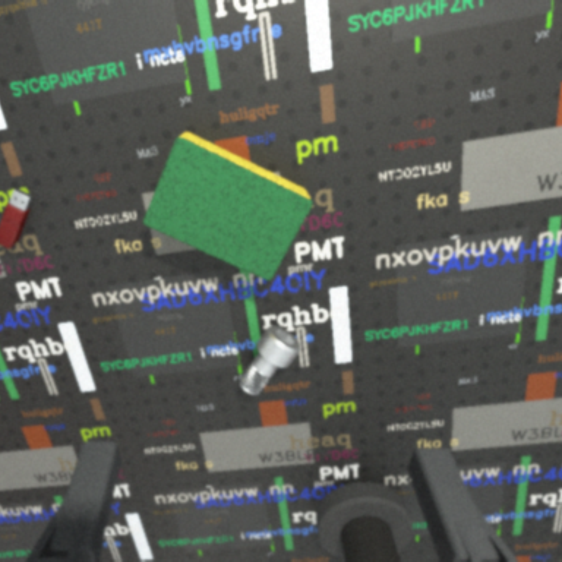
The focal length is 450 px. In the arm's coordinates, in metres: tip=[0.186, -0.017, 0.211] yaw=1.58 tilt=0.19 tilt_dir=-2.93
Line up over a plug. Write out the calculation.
Plug: at (13, 218)
Where the gripper would land: (254, 224)
Gap right in the picture: about -0.175 m
Gap up in the picture: about -0.009 m
Picture right, in the arm's axes = (cos(yaw), sin(yaw)) = (cos(1.58), sin(1.58)) = (-0.009, 1.000)
Picture up, in the arm's axes = (-sin(yaw), cos(yaw)) = (-1.000, -0.009)
Move = gap right * picture right + gap up * picture up = -0.175 * (-0.009, 1.000) + (-0.009) * (-1.000, -0.009) = (0.011, -0.175) m
Target = tip + move = (0.186, -0.017) + (0.011, -0.175) = (0.197, -0.192) m
Distance to move = sqrt(0.011^2 + (-0.175)^2) = 0.175 m
Lined up to begin with (within 0.02 m)? 0.175 >= 0.02, so no
